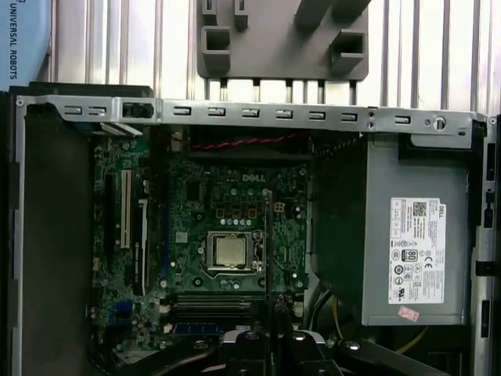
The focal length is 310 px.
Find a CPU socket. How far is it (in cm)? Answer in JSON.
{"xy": [230, 248], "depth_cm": 35.5}
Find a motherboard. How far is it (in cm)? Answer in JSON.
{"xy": [180, 222], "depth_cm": 35.7}
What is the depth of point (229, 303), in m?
0.357
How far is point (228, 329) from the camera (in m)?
0.339
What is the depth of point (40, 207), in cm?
24.1
